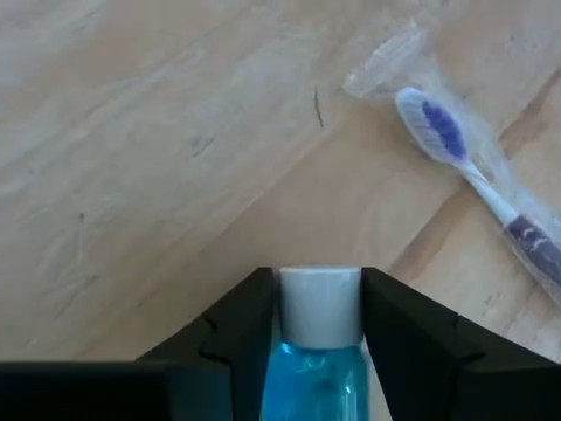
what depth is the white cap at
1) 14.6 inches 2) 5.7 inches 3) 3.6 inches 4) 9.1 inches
3

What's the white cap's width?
0.8 inches.

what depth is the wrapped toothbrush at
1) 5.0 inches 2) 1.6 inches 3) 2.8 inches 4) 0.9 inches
1

